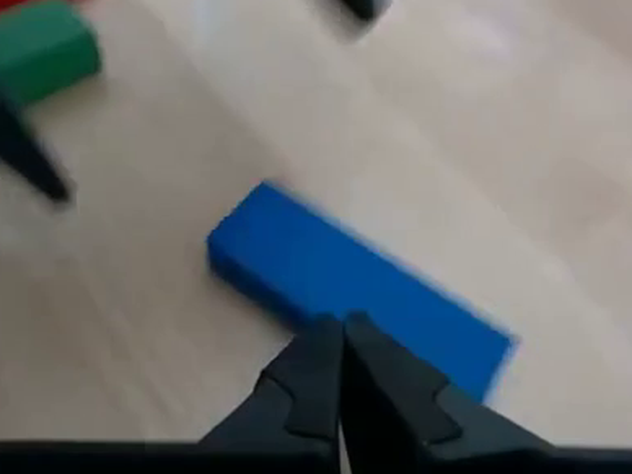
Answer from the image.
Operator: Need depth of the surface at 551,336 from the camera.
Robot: Approx. 137 millimeters.
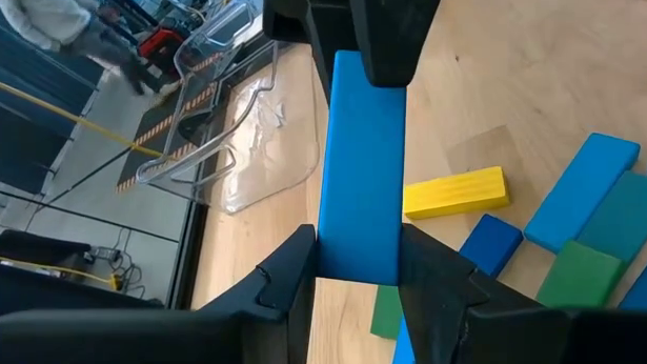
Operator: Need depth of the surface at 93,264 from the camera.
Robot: Approx. 2533 millimeters.
